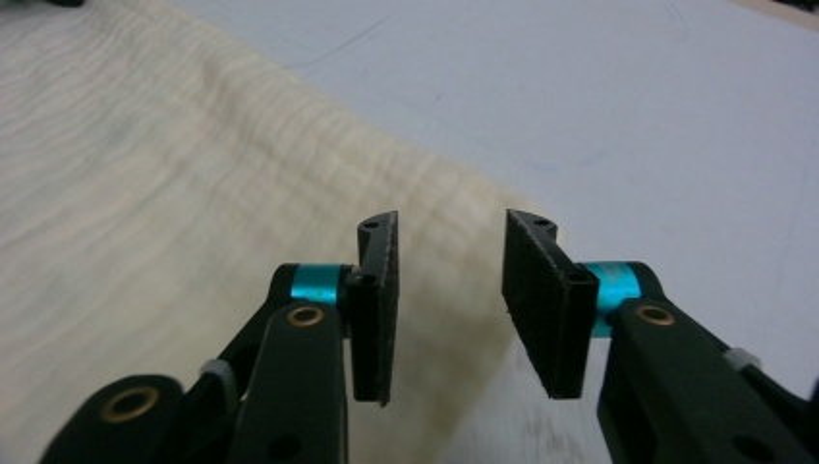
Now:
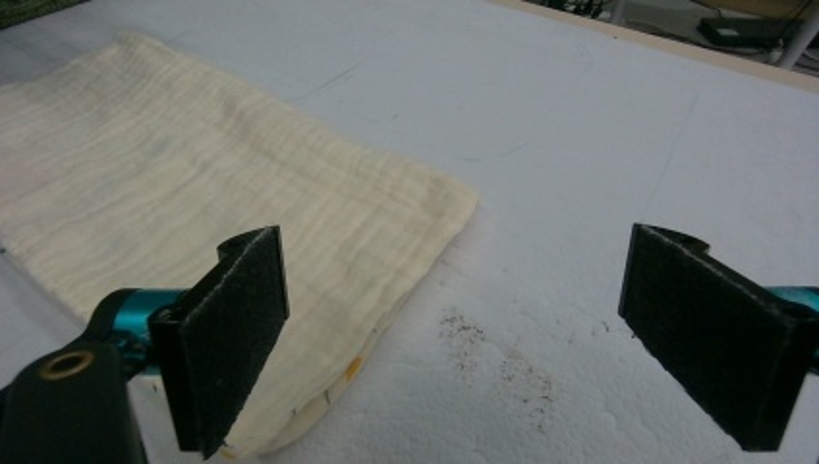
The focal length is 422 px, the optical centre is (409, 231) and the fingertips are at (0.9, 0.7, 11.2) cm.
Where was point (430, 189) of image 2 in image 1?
[496, 212]
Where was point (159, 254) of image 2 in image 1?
[112, 311]
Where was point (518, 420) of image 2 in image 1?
out of view
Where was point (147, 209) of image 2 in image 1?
[97, 235]
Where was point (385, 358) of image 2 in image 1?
out of view
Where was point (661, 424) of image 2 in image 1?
out of view
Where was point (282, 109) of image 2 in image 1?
[285, 79]
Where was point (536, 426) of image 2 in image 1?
out of view
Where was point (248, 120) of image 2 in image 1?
[235, 92]
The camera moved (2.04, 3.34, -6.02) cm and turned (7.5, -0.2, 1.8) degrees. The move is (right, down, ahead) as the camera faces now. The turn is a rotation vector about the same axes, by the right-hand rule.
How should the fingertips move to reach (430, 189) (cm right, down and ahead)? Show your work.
Same point in image 1: (496, 212)
Lens distortion: small
Without the rotation = (496, 212) rotated by (-7.5, 0.2, -1.8) degrees = (498, 265)
Shift in y = 265 - 189 = 76 px
Pixels from centre = 265 - 231 = 34 px
Depth = (focal length · move down - pixels from centre · move ahead) / shift = (422 · 3.34 - 34 · (-6.02)) / 76 = (1409.48 - (-204.68)) / 76 = 1614.16 / 76 = 21.2 cm
Right of the camera = (x - centre x) · depth / focal length = (430 - 409) · 21.2 / 422 = 1.1 cm
Down from the camera = (y - centre y) · depth / focal length = (189 - 231) · 21.2 / 422 = -2.1 cm
From the fingertips = (right, down, depth) - fingertips = (1.1, -2.1, 21.2) - (0.9, 0.7, 11.2) = (0.2, -2.8, 10.0) cm
Between the fingers? no
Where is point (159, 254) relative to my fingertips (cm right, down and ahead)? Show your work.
Same point in image 1: (112, 311)
Lens distortion: small
Without the rotation = (112, 311) rotated by (-7.5, 0.2, -1.8) degrees = (107, 379)
Shift in y = 379 - 254 = 125 px
Pixels from centre = 379 - 231 = 148 px
Depth = (focal length · move down - pixels from centre · move ahead) / shift = (422 · 3.34 - 148 · (-6.02)) / 125 = (1409.48 - (-890.96)) / 125 = 2300.44 / 125 = 18.4 cm
Right of the camera = (x - centre x) · depth / focal length = (159 - 409) · 18.4 / 422 = -10.9 cm
Down from the camera = (y - centre y) · depth / focal length = (254 - 231) · 18.4 / 422 = 1.0 cm
From the fingertips = (right, down, depth) - fingertips = (-10.9, 1.0, 18.4) - (0.9, 0.7, 11.2) = (-11.8, 0.3, 7.2) cm
Between the fingers? no
